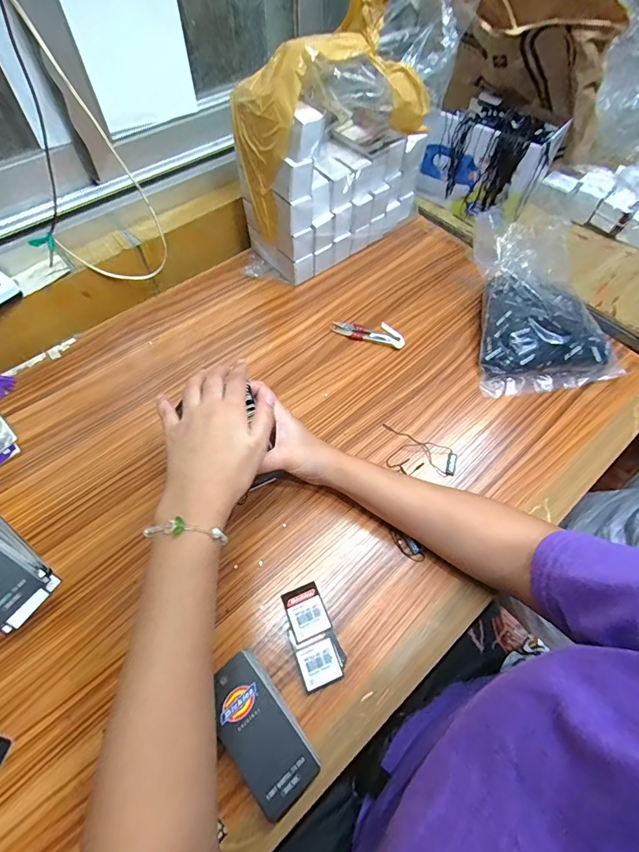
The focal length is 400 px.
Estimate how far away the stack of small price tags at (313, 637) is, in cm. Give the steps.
Opposite edges: (291, 590), (329, 685)
True size: about 9.9 cm
Apparent size = sqrt((329 - 291)^2 + (685 - 590)^2) = 102 px
Distance = focal length * true size / apparent size = 400 * 9.9 / 102 = 38.8 cm
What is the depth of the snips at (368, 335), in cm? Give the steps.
Opposite edges: (332, 323), (405, 340)
True size: about 10.9 cm
Apparent size = sqrt((405 - 332)^2 + (340 - 323)^2) = 75 px
Distance = focal length * true size / apparent size = 400 * 10.9 / 75 = 58.1 cm
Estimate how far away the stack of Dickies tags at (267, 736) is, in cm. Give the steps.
Opposite edges: (218, 670), (298, 800)
True size: about 13.0 cm
Apparent size = sqrt((298 - 218)^2 + (800 - 670)^2) = 153 px
Distance = focal length * true size / apparent size = 400 * 13.0 / 153 = 34.0 cm
